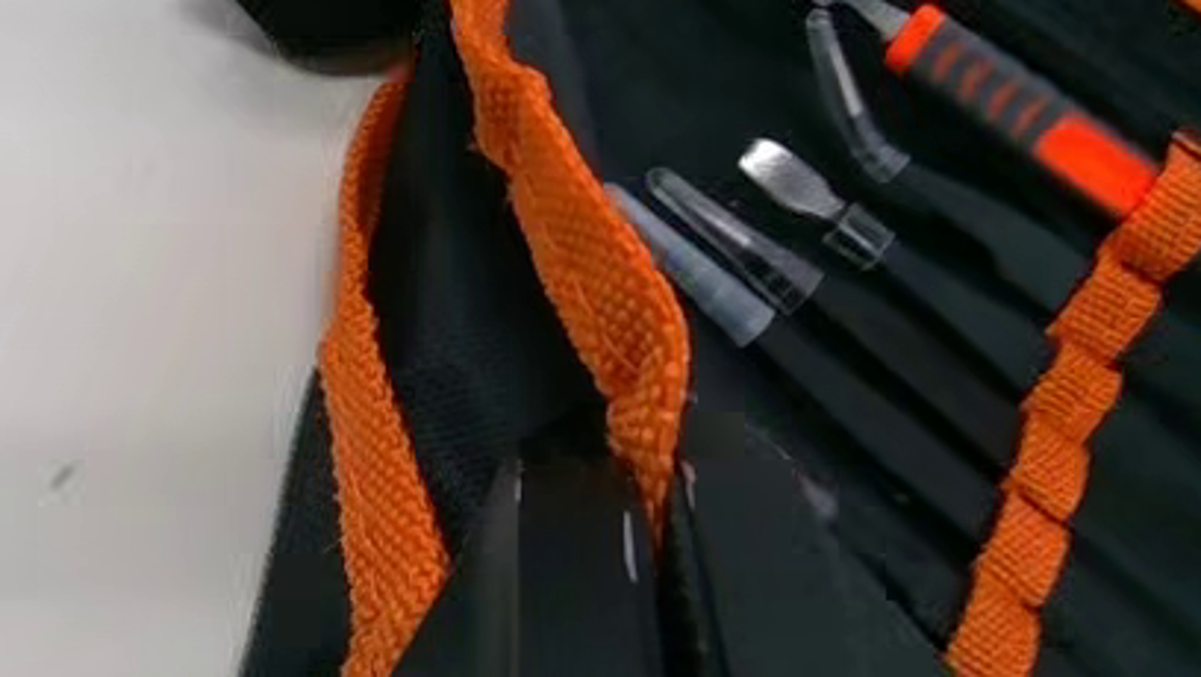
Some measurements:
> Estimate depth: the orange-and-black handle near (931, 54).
Roughly 15.9 centimeters
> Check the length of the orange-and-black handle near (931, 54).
Roughly 3.9 centimeters
